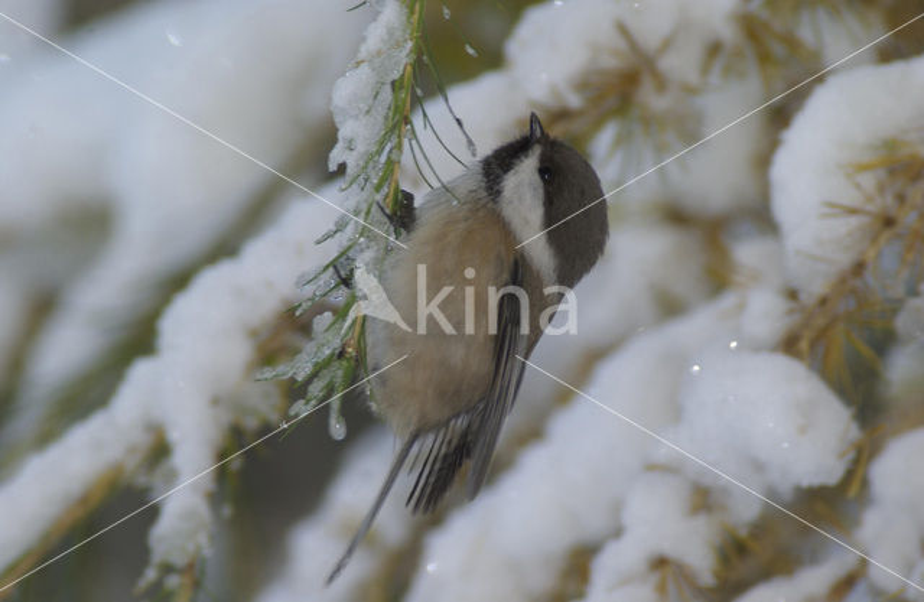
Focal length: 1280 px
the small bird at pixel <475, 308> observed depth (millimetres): 317
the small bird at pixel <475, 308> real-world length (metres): 0.123
